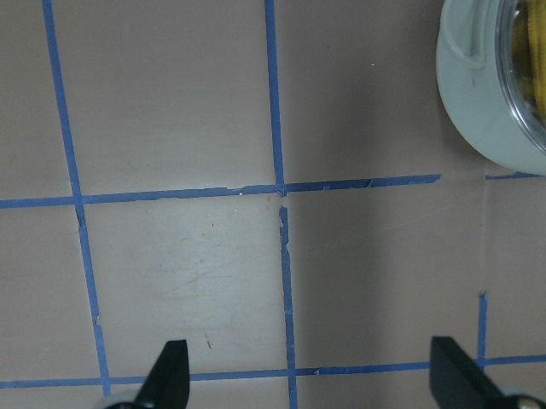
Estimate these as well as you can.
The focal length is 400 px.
<question>How far should I advance the hand so its fingertips are level with the lid at (522, 17)? A rough figure will do.</question>
<answer>About 0.23 meters.</answer>
<question>camera image wise should i go up or down to be aiming at the lid at (522, 17)</question>
<answer>Up.</answer>
<question>Which direction, left or right, aligns the end effector with the lid at (522, 17)?</question>
<answer>Right.</answer>
